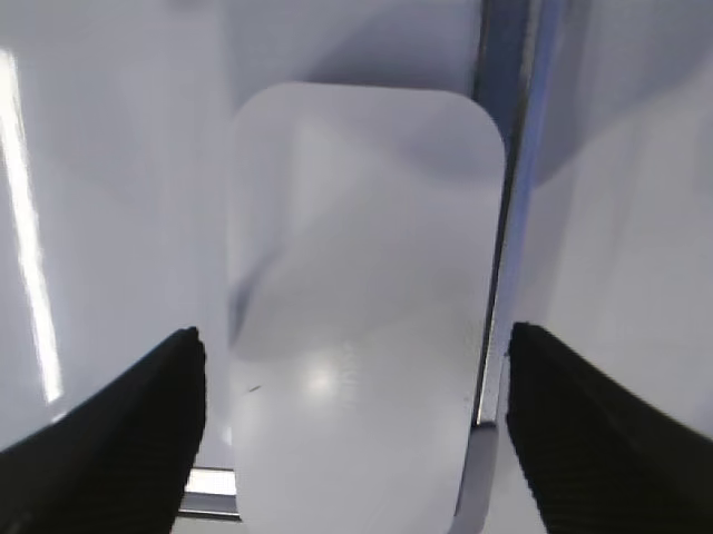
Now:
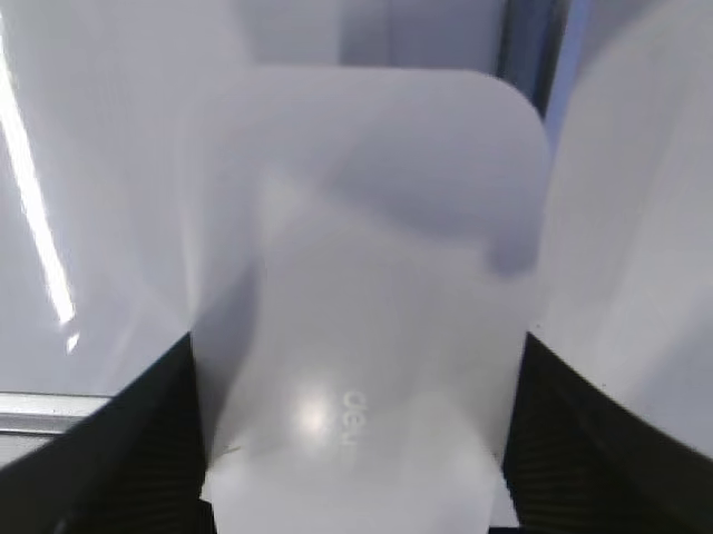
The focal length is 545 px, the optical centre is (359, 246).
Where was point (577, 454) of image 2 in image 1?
on the gripper
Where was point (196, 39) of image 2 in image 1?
[196, 84]
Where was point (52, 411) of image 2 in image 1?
hidden
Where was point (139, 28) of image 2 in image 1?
[144, 73]
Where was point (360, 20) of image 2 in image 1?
[347, 68]
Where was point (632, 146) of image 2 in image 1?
[609, 191]
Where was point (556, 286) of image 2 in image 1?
hidden
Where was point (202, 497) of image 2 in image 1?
on the gripper
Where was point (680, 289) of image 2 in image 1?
[670, 340]
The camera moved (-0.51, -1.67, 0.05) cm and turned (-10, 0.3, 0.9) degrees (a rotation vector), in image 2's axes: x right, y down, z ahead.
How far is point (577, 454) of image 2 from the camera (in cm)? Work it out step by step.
Match in image 1: it moves with the camera, so can't triangulate
Depth ≈ 7.8 cm
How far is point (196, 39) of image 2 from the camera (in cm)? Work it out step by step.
Match in image 1: (196, 84)
Lens distortion: small
With the camera's turn undone = (196, 84) rotated by (10, -0.3, -0.9) degrees = (178, -24)
Shift in y = -24 - 39 = -63 px
Pixels from centre = -24 - 246 = -270 px
Depth = (focal length * move down - pixels from centre * move ahead) / shift = (545 * (-1.67) - (-270) * 0.05) / (-63) = (-910.15 - (-13.5)) / (-63) = -896.65 / (-63) = 14.2 cm
